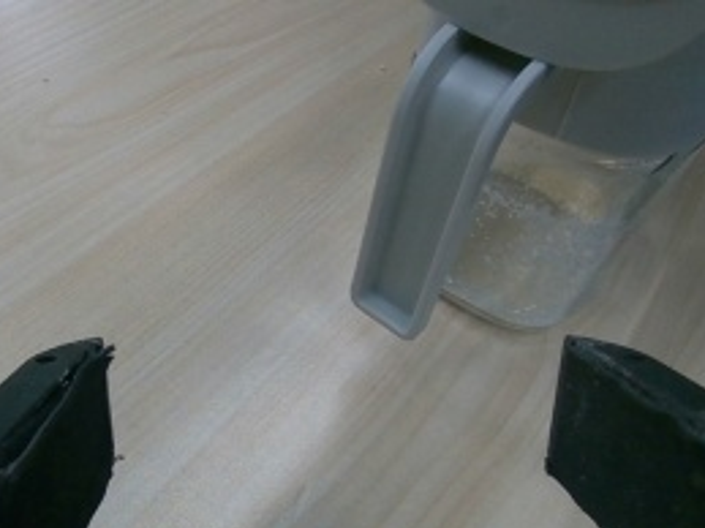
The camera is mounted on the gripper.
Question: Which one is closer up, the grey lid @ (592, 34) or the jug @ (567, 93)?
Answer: grey lid

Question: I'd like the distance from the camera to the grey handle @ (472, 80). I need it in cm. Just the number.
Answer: 11.6

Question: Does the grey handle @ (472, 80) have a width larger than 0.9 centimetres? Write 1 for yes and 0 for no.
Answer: 1

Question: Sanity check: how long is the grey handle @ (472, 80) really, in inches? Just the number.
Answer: 2.7

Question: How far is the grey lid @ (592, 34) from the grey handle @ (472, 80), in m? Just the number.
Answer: 0.022

